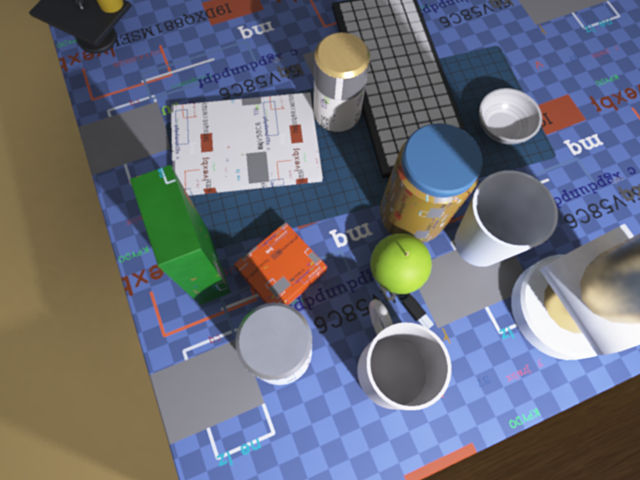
(1) Please report the distance between the lens and pixel [373, 213]. Answer in cm. Leave out the unit.
Solution: 61.7
(2) Please report the distance between the lens and the keyboard at [397, 72]. Answer in cm. Leave out the unit.
Solution: 67.1
(3) Please report the distance between the lens and the plug at [417, 312]. Answer in cm. Leave out the unit.
Solution: 56.2
